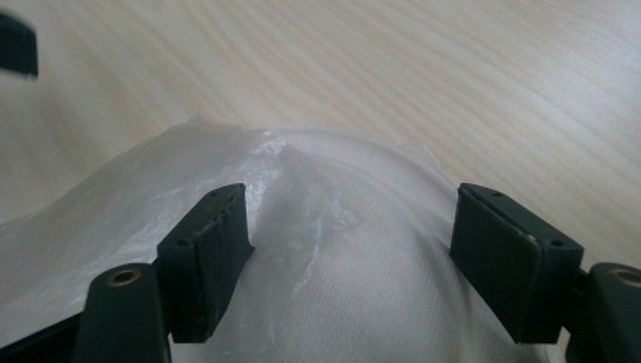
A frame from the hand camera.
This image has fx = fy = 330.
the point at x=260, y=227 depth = 5.4 inches
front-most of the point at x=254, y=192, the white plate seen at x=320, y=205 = not visible
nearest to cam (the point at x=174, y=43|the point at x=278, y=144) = the point at x=278, y=144
